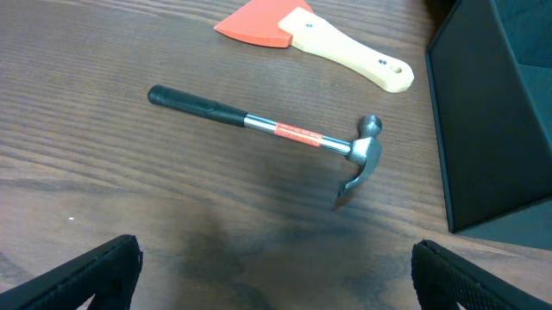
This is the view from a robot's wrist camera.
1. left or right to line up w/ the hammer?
Right.
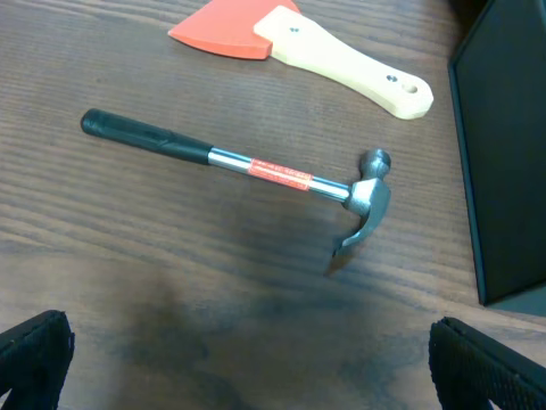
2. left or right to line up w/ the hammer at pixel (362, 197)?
Right.
